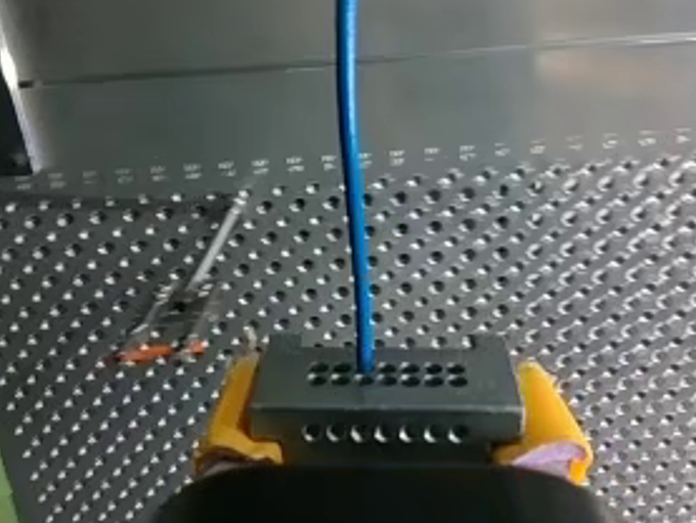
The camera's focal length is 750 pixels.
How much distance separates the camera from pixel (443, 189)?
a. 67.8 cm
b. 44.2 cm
b
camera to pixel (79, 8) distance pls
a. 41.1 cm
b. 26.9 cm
a
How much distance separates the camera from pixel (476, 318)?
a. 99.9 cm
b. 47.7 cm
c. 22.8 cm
b
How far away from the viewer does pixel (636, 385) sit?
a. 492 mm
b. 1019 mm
a
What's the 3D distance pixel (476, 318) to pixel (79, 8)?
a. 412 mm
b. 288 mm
b
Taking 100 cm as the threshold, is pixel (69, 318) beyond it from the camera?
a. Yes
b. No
b
